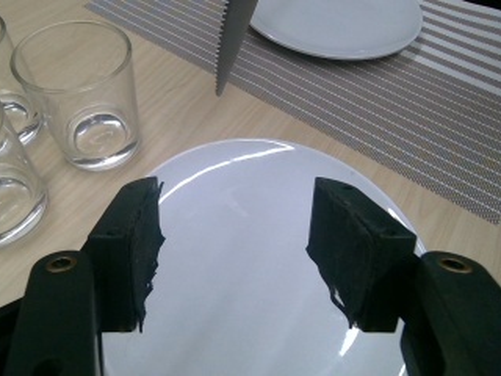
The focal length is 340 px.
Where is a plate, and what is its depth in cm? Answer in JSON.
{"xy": [335, 28], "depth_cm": 36.6}
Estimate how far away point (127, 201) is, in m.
0.091
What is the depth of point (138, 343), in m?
0.186
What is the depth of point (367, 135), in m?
0.293
